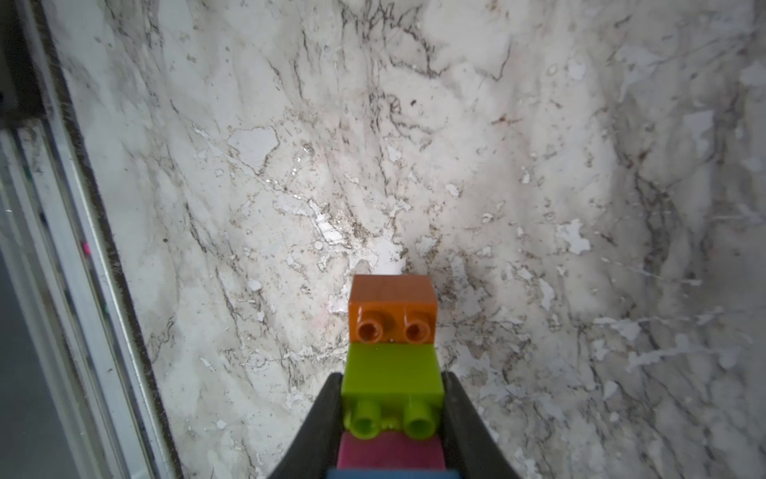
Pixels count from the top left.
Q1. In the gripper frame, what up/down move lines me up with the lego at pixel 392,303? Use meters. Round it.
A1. Shift 0.03 meters up.

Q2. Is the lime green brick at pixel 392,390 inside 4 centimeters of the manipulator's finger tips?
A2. Yep.

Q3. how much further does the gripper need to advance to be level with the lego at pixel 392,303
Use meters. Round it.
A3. I'd say 0.01 meters.

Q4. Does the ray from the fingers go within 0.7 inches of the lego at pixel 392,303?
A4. Nope.

